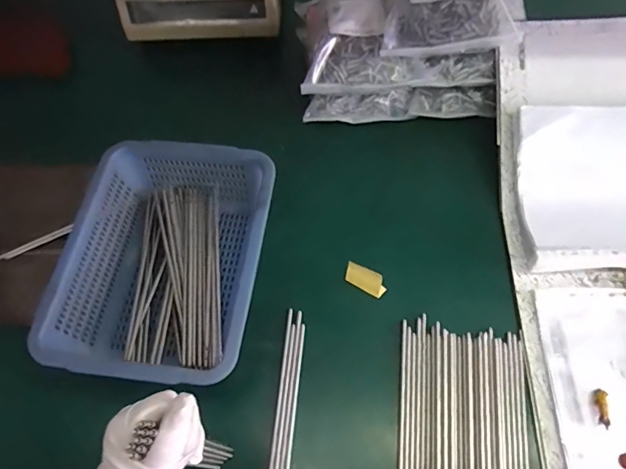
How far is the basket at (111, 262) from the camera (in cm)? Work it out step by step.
Edge pixels: (179, 142), (129, 380)
Physical size ≈ 30.7 cm
Apparent size = √((179 - 129)² + (380 - 142)²) = 243 px
Focal length ≈ 480 px
Depth = focal length · physical size / apparent size = 480 · 30.7 / 243 = 60.6 cm
